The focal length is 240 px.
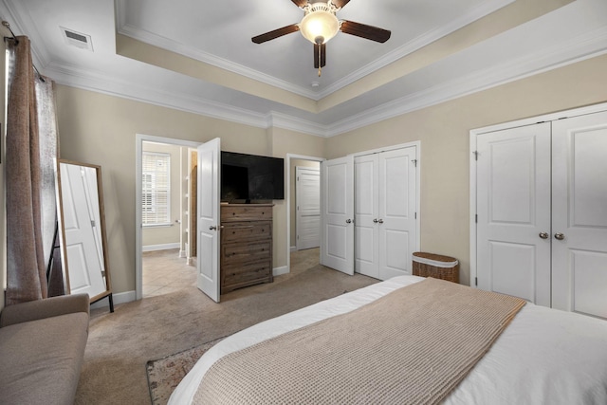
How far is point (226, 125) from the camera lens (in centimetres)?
367

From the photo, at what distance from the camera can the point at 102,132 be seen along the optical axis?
2.76 metres

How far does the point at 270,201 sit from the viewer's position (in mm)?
4098

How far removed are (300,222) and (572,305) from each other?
4.65 metres

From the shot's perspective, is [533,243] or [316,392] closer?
[316,392]

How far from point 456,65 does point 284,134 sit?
98.4 inches

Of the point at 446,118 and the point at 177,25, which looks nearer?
the point at 177,25

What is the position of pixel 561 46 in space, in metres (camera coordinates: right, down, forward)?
(2.29, -1.38, 2.13)

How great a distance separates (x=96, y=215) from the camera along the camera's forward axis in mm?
2613

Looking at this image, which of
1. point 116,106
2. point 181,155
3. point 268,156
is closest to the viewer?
point 116,106

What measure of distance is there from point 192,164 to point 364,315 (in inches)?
179

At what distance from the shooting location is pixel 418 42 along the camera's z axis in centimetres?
251

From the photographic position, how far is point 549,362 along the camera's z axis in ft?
2.89

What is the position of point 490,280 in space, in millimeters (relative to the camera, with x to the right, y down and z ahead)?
(2042, 848, 2615)

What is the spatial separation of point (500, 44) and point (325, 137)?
9.23ft

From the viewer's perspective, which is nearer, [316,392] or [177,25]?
[316,392]

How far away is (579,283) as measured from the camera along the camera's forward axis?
6.93 feet

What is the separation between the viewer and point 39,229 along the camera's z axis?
5.98 ft

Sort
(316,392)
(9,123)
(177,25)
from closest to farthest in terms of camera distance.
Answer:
1. (316,392)
2. (9,123)
3. (177,25)

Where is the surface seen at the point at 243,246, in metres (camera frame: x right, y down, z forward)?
(-0.86, 0.62, 3.41)

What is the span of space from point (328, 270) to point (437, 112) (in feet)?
9.55

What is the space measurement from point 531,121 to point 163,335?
4.05 metres

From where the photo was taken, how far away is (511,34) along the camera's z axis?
2.04 m
